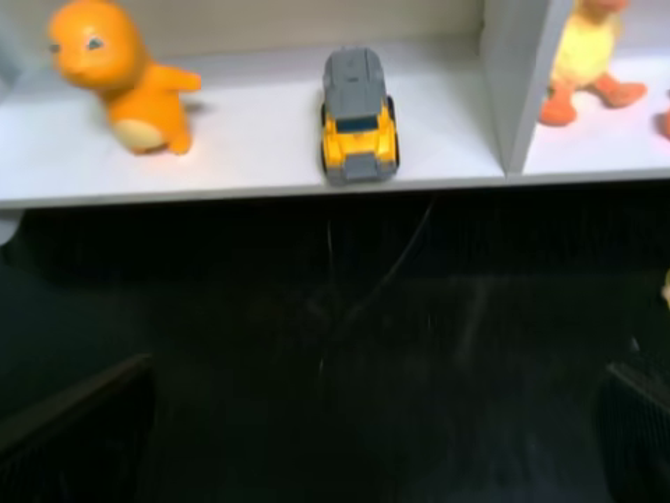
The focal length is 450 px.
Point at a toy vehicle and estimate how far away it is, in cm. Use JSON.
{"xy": [359, 147], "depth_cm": 33.6}
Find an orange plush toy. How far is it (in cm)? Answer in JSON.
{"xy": [101, 56], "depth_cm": 31.4}
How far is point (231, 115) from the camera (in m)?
0.432
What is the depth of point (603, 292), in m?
0.401
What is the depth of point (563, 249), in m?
0.429
